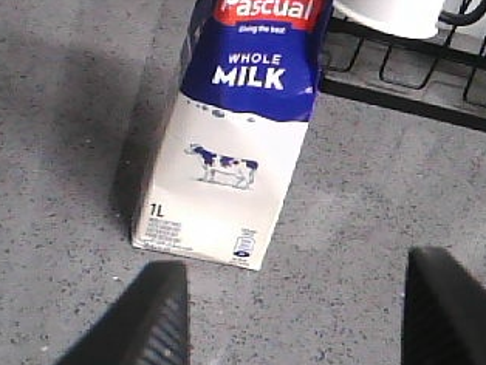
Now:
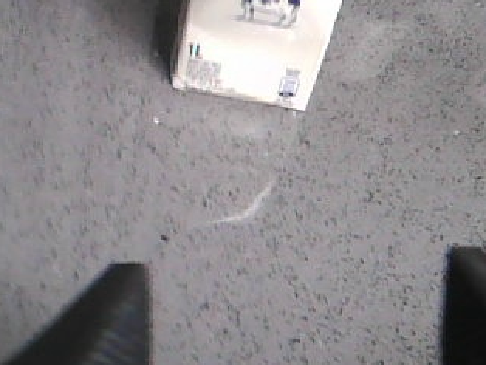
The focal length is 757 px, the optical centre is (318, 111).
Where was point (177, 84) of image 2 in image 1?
[136, 243]
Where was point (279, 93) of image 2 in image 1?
[235, 253]
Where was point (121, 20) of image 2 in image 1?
[85, 184]
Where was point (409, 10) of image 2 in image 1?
[357, 179]
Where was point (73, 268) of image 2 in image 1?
out of view
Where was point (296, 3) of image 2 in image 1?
[253, 166]
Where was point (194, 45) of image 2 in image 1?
[156, 205]
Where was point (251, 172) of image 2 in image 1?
[206, 329]
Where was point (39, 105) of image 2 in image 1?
[1, 262]
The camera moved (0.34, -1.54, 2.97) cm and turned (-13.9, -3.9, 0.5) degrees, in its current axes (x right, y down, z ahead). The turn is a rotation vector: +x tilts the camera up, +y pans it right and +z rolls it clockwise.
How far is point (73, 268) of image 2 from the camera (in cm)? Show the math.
Same point in image 1: out of view, so can't triangulate
Depth by eye ~ 31.7 cm
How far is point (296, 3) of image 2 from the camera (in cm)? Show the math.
Same point in image 1: (253, 166)
Lens distortion: small
Corrected for the turn = (253, 166) rotated by (13.9, 3.9, -0.5) degrees = (304, -19)
Parallax in y = -19 - 3 = -22 px
Pixels from centre = -19 - 111 = -130 px
Depth = (focal length * move down - pixels from centre * move ahead) / parallax = (757 * (-1.54) - (-130) * 2.97) / (-22) = (-1165.78 - (-386.1)) / (-22) = -779.68 / (-22) = 35.4 cm
